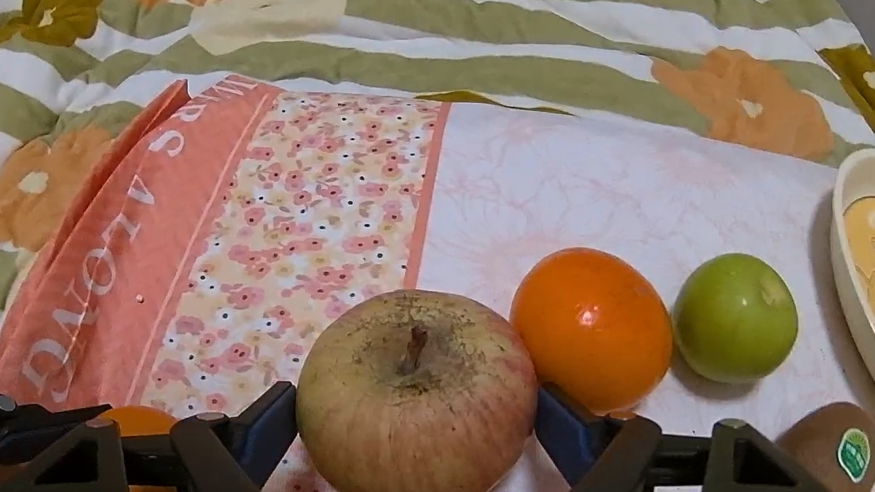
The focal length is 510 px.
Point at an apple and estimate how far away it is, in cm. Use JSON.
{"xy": [418, 390], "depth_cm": 12.0}
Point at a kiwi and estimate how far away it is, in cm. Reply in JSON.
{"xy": [818, 439], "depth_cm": 13.6}
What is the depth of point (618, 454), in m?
0.080
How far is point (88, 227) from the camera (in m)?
0.214
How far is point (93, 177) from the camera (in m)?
0.227
